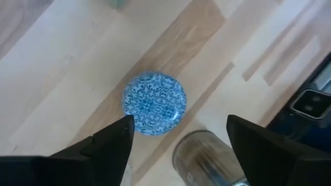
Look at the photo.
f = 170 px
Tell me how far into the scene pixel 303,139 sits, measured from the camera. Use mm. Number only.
255

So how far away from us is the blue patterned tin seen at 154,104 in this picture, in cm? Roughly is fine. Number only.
16

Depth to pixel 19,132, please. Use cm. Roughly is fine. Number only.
16

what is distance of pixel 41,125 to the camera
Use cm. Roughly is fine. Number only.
17

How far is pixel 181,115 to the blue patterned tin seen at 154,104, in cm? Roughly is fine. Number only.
3

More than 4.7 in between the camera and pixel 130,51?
yes

